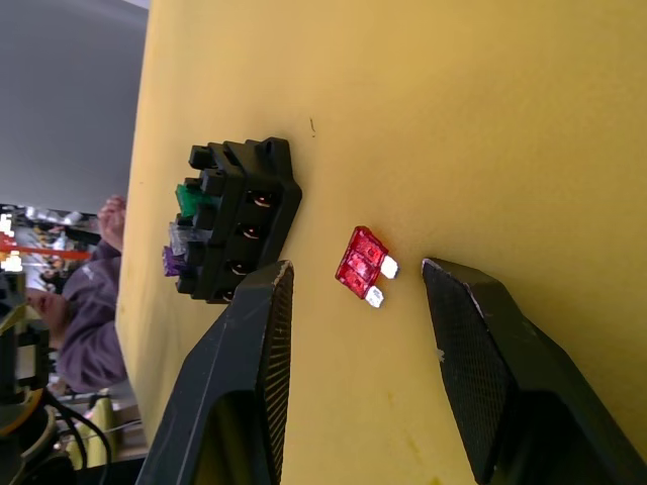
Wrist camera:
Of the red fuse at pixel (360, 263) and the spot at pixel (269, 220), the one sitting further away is the spot at pixel (269, 220).
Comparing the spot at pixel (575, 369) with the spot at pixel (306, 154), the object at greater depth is the spot at pixel (306, 154).
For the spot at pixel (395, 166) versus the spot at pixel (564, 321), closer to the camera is the spot at pixel (564, 321).
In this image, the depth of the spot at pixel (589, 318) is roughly 7.2 cm.
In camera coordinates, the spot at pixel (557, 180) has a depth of 7.6 cm.
